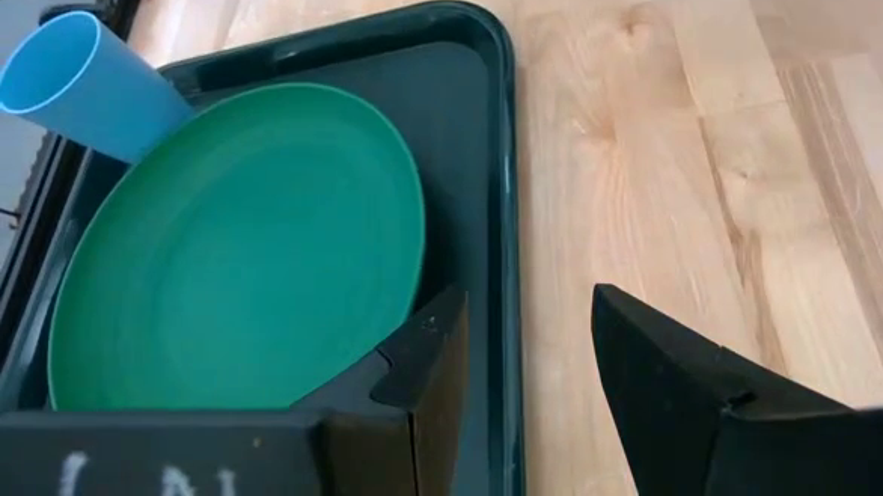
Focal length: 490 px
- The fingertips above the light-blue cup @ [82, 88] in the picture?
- No.
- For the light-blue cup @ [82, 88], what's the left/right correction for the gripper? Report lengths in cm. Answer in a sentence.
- Laterally, the light-blue cup @ [82, 88] lies away from the gripper tips by 25.5 centimeters to the left.
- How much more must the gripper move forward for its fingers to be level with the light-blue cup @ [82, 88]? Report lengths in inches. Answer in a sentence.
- The forward distance from the fingertips along the tool axis to the light-blue cup @ [82, 88] is 8.1 inches.
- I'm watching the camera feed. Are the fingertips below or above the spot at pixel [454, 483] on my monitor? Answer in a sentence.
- In the image, the fingertips are above the spot at pixel [454, 483].
